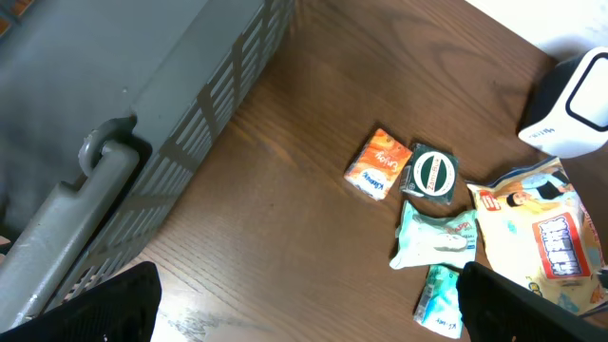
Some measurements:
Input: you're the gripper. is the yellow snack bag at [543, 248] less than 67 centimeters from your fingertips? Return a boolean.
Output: True
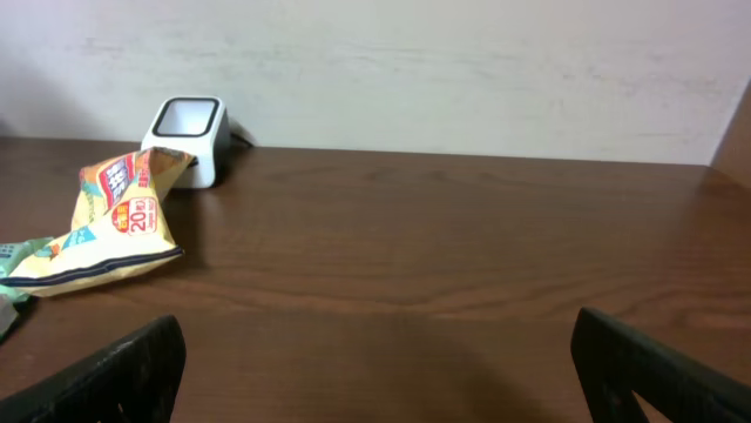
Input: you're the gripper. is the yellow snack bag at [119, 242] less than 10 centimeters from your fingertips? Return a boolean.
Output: False
